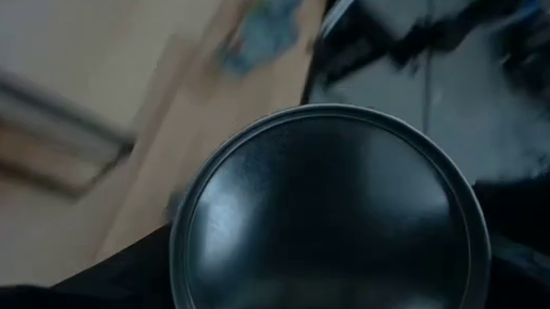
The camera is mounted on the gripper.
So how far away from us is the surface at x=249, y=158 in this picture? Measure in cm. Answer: 8.0 cm
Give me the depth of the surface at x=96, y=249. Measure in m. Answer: 0.361 m
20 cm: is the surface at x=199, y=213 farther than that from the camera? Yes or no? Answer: no
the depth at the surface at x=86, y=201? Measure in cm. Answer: 36.8 cm
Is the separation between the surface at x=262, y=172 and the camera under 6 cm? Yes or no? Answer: no
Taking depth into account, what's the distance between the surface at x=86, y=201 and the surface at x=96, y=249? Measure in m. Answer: 0.051 m
